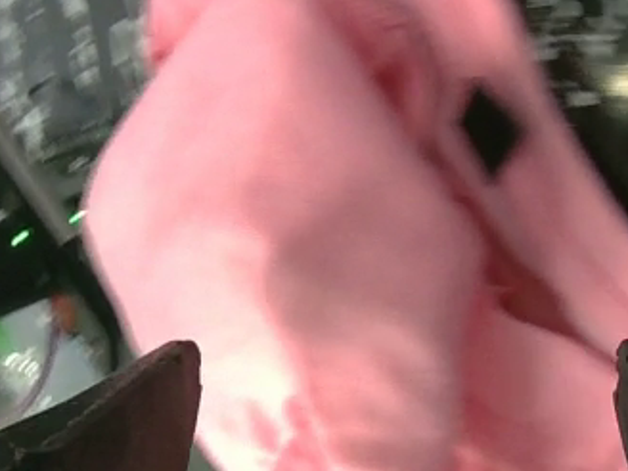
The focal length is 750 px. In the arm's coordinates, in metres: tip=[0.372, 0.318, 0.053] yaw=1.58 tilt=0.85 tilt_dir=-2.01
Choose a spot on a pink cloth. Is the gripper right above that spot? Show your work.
Pink cloth: pixel (406, 316)
Going straight down, the gripper lands at: (467, 315)
Offset right in the image: about -0.009 m
Offset up in the image: about 0.000 m
Image right, in the arm's axes = (cos(yaw), sin(yaw)) = (cos(1.58), sin(1.58)) = (-0.009, 1.000)
Image up, in the arm's axes = (-sin(yaw), cos(yaw)) = (-1.000, -0.009)
Move = offset right * image right + offset up * image up = -0.009 * (-0.009, 1.000) + 0.000 * (-1.000, -0.009) = (0.000, -0.009) m
Goal = tip + move = (0.372, 0.318) + (0.000, -0.009) = (0.372, 0.309) m
Length of the move = sqrt(0.000^2 + (-0.009)^2) = 0.009 m
Lined up (within 0.02 m)? 0.009 < 0.02, so yes
